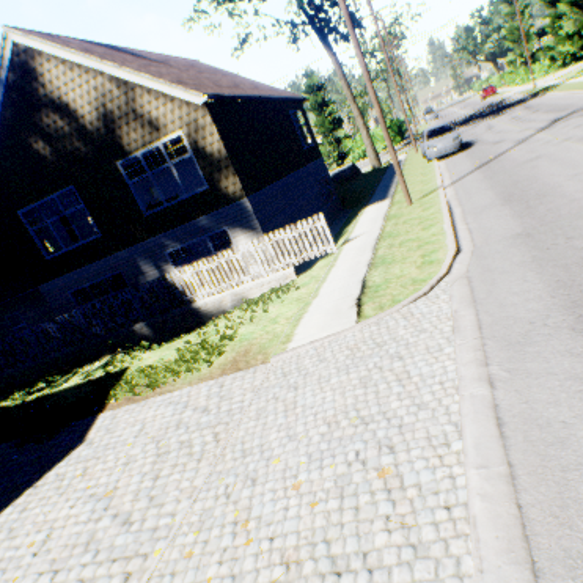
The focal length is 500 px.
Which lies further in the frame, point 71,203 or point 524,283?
point 71,203

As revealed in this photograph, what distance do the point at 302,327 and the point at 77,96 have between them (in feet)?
45.5

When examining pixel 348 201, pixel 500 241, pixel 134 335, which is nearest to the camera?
pixel 500 241

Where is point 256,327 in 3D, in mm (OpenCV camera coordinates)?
(-751, 893, 11784)

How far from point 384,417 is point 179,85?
15.3 metres

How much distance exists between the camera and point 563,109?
86.3 feet

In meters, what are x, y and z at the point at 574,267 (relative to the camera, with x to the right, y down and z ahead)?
(4.32, -0.34, 7.40)

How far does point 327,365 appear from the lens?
782 cm

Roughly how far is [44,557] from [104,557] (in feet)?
3.66

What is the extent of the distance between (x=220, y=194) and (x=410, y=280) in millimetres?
10717

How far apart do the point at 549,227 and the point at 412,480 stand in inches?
284

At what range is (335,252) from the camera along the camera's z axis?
16.0m

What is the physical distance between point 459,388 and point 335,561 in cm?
258

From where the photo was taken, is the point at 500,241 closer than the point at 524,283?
No

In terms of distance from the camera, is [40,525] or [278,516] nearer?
[278,516]

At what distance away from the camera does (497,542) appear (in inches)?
135

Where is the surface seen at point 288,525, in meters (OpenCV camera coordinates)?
(-0.02, 2.24, 4.58)

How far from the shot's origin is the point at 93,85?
18.8m

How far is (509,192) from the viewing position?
45.5 ft

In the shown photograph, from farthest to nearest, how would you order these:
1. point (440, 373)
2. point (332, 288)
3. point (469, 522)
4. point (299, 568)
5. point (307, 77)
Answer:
point (307, 77), point (332, 288), point (440, 373), point (299, 568), point (469, 522)

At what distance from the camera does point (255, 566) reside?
4273 mm

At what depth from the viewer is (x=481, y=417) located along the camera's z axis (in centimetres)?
493

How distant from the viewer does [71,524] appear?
6.61 metres
